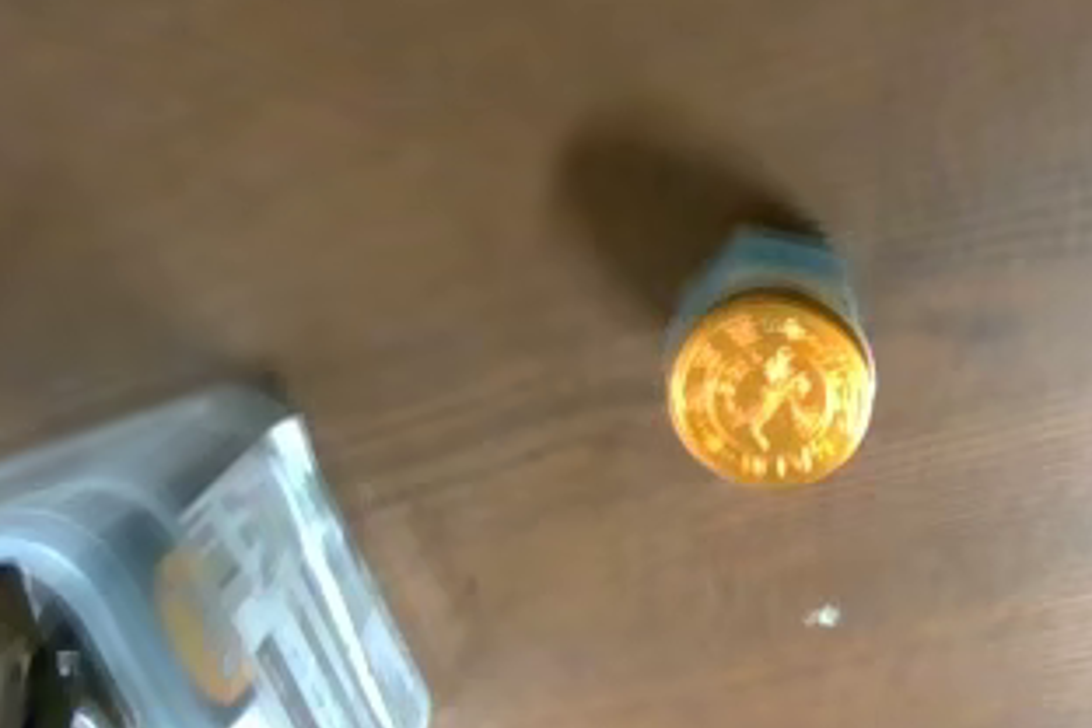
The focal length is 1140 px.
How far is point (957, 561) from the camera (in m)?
0.277
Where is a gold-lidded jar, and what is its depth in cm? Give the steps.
Pixel: (771, 362)
Endpoints: (670, 357), (869, 357)
Apparent span = 869 − 670 = 199 px
Real span ≈ 3.8 cm
Depth = focal length × real span ÷ apparent span = 1140 × 3.8 ÷ 199 = 21.8 cm
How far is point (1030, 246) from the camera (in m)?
0.256
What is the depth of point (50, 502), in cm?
21.9
